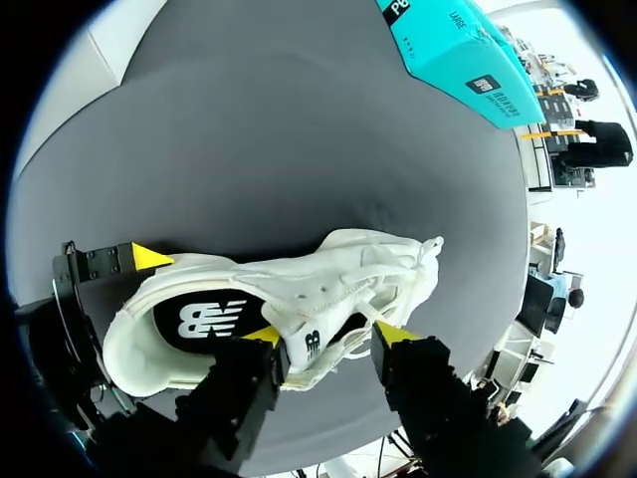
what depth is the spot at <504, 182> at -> 38.2 cm
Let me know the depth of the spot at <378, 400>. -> 27.0 cm
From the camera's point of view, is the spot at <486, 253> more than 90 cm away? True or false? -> false
